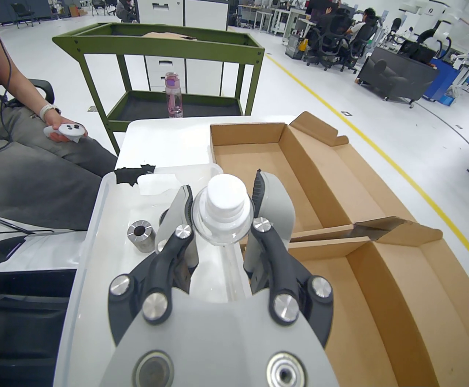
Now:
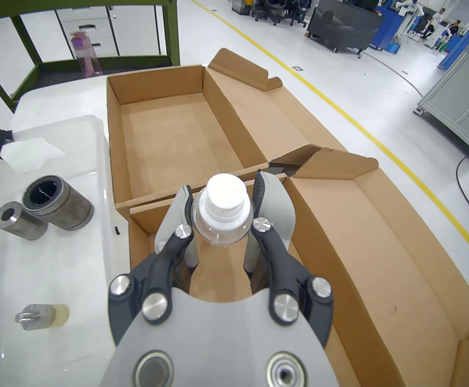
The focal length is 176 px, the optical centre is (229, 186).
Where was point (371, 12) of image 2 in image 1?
[426, 65]
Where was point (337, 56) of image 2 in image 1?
[387, 105]
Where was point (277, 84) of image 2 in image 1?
[343, 141]
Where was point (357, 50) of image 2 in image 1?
[408, 99]
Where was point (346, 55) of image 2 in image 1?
[397, 104]
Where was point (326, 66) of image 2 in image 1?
[375, 114]
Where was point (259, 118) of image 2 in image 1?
[336, 178]
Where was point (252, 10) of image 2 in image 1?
[304, 55]
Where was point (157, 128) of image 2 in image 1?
[243, 171]
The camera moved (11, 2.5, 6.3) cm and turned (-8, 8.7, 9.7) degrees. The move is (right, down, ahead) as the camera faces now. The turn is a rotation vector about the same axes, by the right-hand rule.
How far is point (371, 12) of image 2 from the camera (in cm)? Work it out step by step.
In image 1: (426, 65)
Lens distortion: too large to triangulate
Depth by eye ~ 233.5 cm
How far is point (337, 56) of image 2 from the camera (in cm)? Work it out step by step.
In image 1: (387, 105)
Lens distortion: too large to triangulate
Depth by eye ~ 261.0 cm
